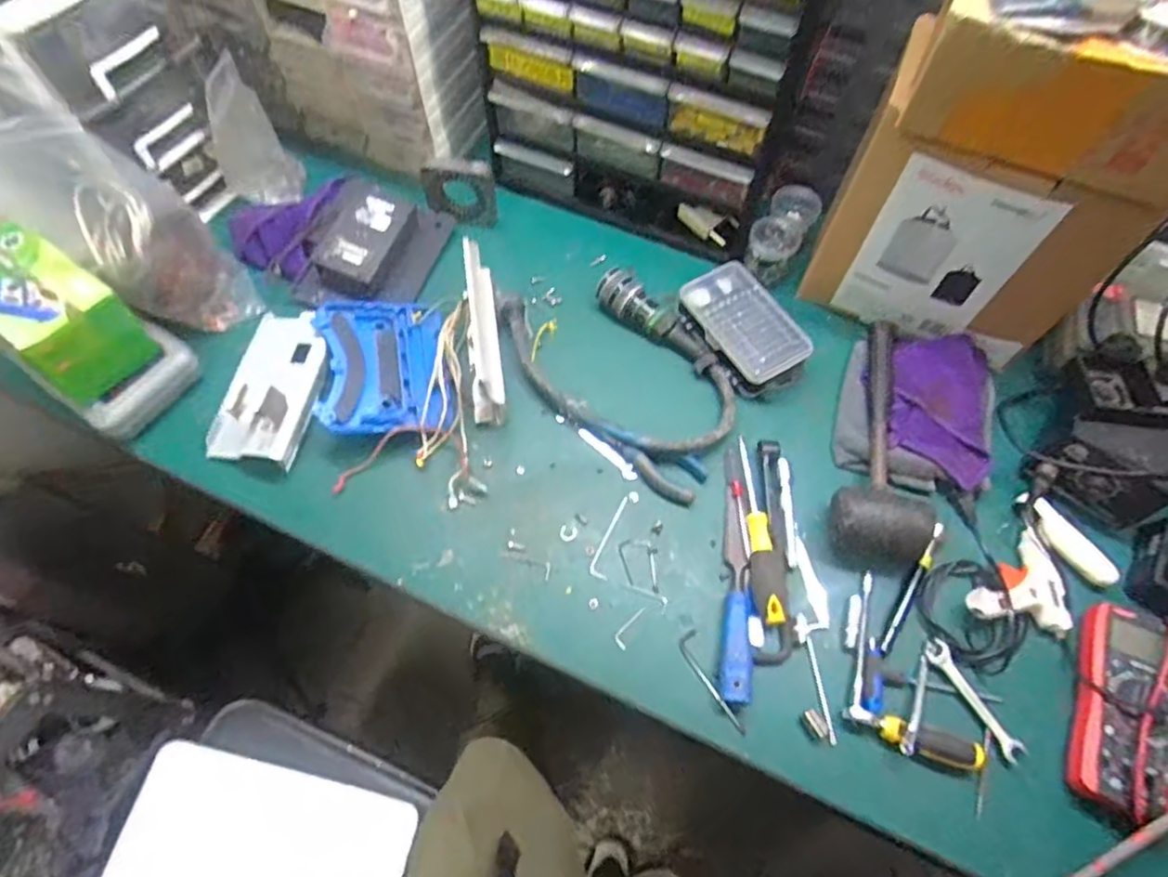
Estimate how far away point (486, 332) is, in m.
0.748
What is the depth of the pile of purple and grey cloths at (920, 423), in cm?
77.4
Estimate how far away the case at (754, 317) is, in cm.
79.3
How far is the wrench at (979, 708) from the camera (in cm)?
64.6
